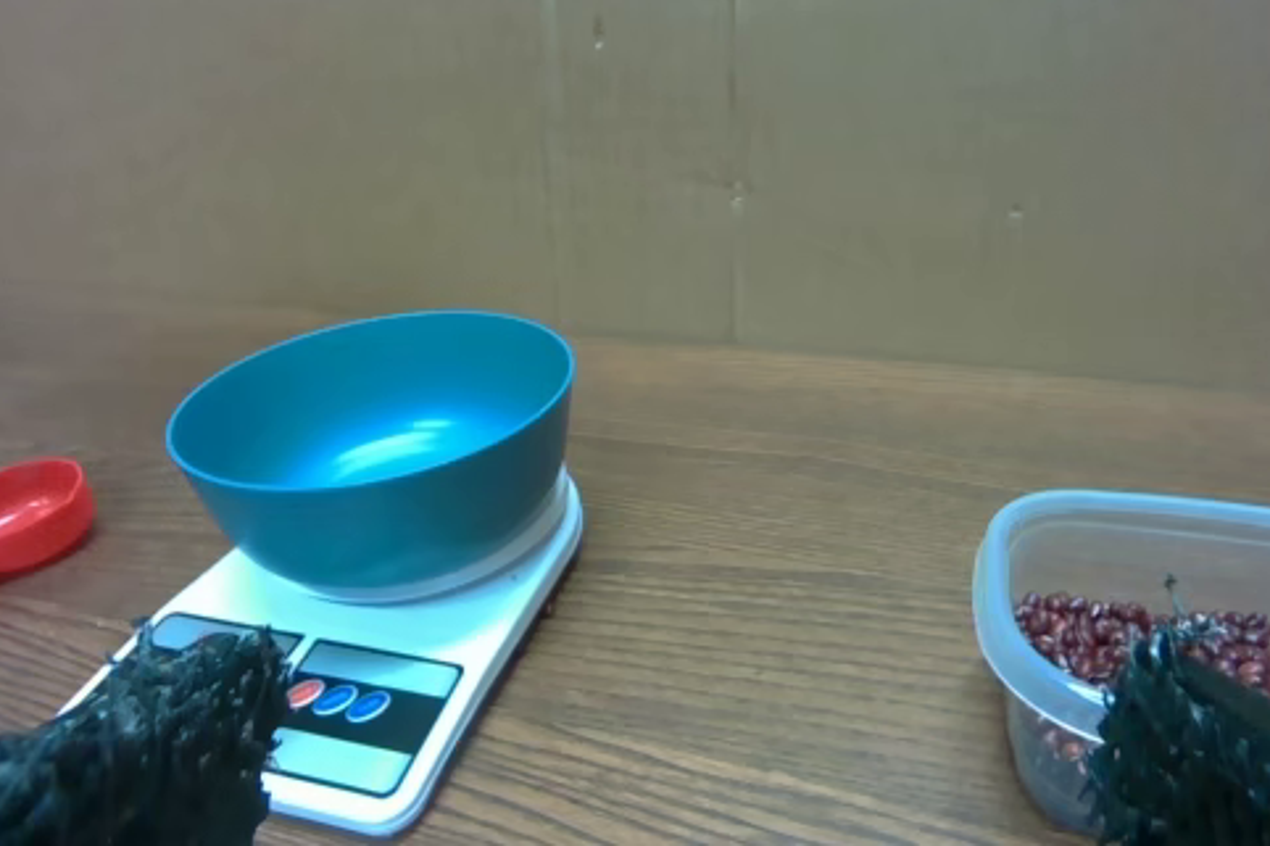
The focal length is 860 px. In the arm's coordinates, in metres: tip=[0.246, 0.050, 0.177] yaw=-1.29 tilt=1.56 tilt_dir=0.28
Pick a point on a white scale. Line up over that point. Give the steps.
White scale: pixel (401, 662)
Where the gripper would land: below the picture
Error right in the picture ≈ -0.120 m
Error up in the picture ≈ 0.178 m
Picture right, in the arm's axes = (cos(yaw), sin(yaw)) = (cos(-1.29), sin(-1.29)) = (0.277, -0.961)
Picture up, in the arm's axes = (-sin(yaw), cos(yaw)) = (0.961, 0.277)
Move = error right × picture right + error up × picture up = -0.120 × (0.277, -0.961) + 0.178 × (0.961, 0.277) = (0.138, 0.165) m
New position = tip + move = (0.246, 0.050) + (0.138, 0.165) = (0.384, 0.215) m
Distance to move = √(0.138² + 0.165²) = 0.215 m
Lined up before moving (within 0.02 m)? 0.215 ≥ 0.02, so no
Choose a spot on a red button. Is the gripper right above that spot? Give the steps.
Red button: pixel (306, 689)
Where the gripper would land: below the picture
Error right in the picture ≈ -0.153 m
Error up in the picture ≈ 0.168 m
Picture right, in the arm's axes = (cos(yaw), sin(yaw)) = (cos(-1.29), sin(-1.29)) = (0.277, -0.961)
Picture up, in the arm's axes = (-sin(yaw), cos(yaw)) = (0.961, 0.277)
Move = error right × picture right + error up × picture up = -0.153 × (0.277, -0.961) + 0.168 × (0.961, 0.277) = (0.119, 0.194) m
New position = tip + move = (0.246, 0.050) + (0.119, 0.194) = (0.365, 0.244) m
Distance to move = √(0.119² + 0.194²) = 0.228 m
Lined up (within 0.02 m)? 0.228 ≥ 0.02, so no
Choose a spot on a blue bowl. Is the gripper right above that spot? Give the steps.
Blue bowl: pixel (367, 446)
Where the gripper would land: below the picture
Error right in the picture ≈ -0.175 m
Error up in the picture ≈ 0.304 m
Picture right, in the arm's axes = (cos(yaw), sin(yaw)) = (cos(-1.29), sin(-1.29)) = (0.277, -0.961)
Picture up, in the arm's axes = (-sin(yaw), cos(yaw)) = (0.961, 0.277)
Move = error right × picture right + error up × picture up = -0.175 × (0.277, -0.961) + 0.304 × (0.961, 0.277) = (0.244, 0.252) m
New position = tip + move = (0.246, 0.050) + (0.244, 0.252) = (0.490, 0.302) m
Distance to move = √(0.244² + 0.252²) = 0.351 m
Lined up (within 0.02 m)? 0.351 ≥ 0.02, so no
